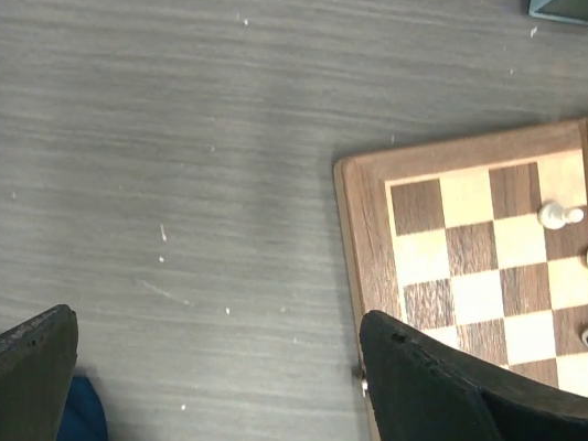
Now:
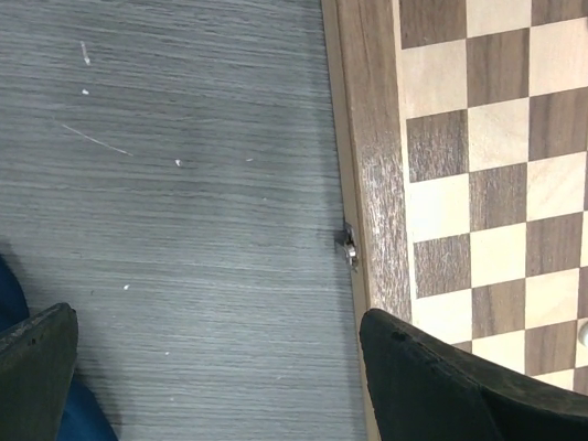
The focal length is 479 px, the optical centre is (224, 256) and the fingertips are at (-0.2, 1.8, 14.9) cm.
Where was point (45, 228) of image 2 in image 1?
[124, 359]
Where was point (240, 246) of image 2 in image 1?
[275, 377]
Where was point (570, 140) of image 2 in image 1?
[537, 301]
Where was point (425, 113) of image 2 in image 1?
[418, 281]
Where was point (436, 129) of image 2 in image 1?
[427, 293]
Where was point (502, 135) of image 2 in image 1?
[480, 297]
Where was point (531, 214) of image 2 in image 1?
[511, 359]
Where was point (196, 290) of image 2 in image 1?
[239, 411]
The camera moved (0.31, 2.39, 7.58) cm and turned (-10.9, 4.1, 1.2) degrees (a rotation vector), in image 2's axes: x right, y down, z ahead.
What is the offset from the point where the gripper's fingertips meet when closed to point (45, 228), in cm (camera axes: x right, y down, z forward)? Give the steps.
In image 1: (124, 359)
Lens distortion: small
Without the rotation = (124, 359) rotated by (10.9, -4.1, -1.2) degrees = (91, 270)
Shift in x = 91 - 45 = 46 px
Pixels from centre = 91 - 224 = -133 px
Depth = (focal length × move right - pixels from centre × move ahead) / shift = (479 × 0.31 - (-133) × 7.58) / 46 = (148.49 - (-1008.14)) / 46 = 1156.63 / 46 = 25.1 cm
Right of the camera = (x - centre x) × depth / focal length = (45 - 224) × 25.1 / 479 = -9.4 cm
Down from the camera = (y - centre y) × depth / focal length = (228 - 256) × 25.1 / 479 = -1.5 cm
From the fingertips = (right, down, depth) - fingertips = (-9.4, -1.5, 25.1) - (-0.2, 1.8, 14.9) = (-9.2, -3.3, 10.2) cm
Between the fingers? no
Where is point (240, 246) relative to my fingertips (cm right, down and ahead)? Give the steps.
In image 1: (275, 377)
Lens distortion: small
Without the rotation = (275, 377) rotated by (10.9, -4.1, -1.2) degrees = (241, 282)
Shift in y = 282 - 246 = 36 px
Pixels from centre = 282 - 256 = 26 px
Depth = (focal length × move down - pixels from centre × move ahead) / shift = (479 × 2.39 - 26 × 7.58) / 36 = (1144.81 - 197.08) / 36 = 947.73 / 36 = 26.3 cm
Right of the camera = (x - centre x) × depth / focal length = (240 - 224) × 26.3 / 479 = 0.9 cm
Down from the camera = (y - centre y) × depth / focal length = (246 - 256) × 26.3 / 479 = -0.5 cm
From the fingertips = (right, down, depth) - fingertips = (0.9, -0.5, 26.3) - (-0.2, 1.8, 14.9) = (1.1, -2.3, 11.4) cm
Between the fingers? no
